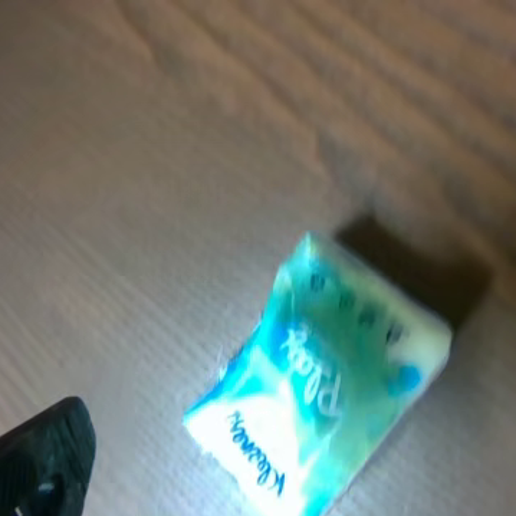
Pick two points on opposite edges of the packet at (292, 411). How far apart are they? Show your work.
Real size ≈ 7.4 cm
Endpoints: (240, 484), (387, 282)
Apparent size = √((387 - 240)² + (484 - 282)²) = 250 px
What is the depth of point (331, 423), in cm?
12.5
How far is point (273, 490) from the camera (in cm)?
13.2
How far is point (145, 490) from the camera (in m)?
0.181
